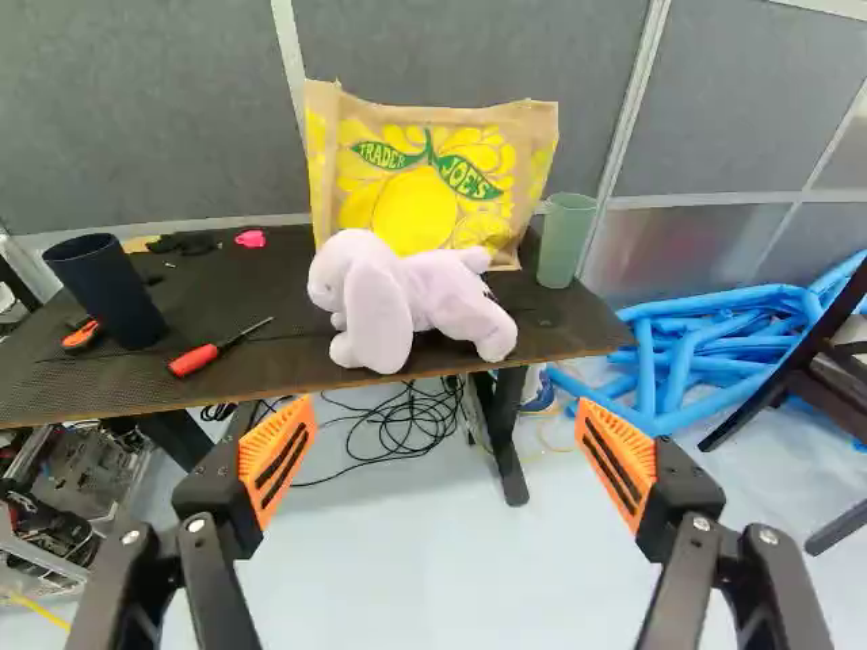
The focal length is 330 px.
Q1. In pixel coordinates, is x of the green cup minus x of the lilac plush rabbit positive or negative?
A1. positive

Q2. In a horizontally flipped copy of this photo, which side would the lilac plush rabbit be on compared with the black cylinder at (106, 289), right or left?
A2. left

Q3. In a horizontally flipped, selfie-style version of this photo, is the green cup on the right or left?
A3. left

